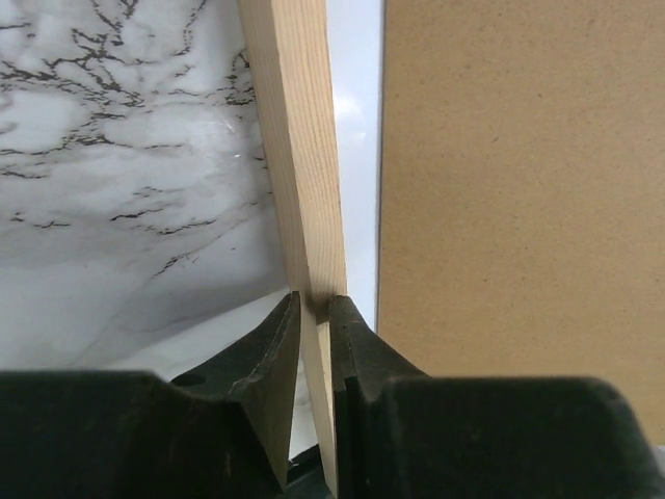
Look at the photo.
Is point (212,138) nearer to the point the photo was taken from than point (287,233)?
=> Yes
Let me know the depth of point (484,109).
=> The depth of point (484,109) is 15.9cm.
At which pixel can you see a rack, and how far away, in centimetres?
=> I can't tell, because I don't see any rack.
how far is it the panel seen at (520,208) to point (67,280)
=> Taking depth into account, the panel seen at (520,208) and point (67,280) are 17.9cm apart.
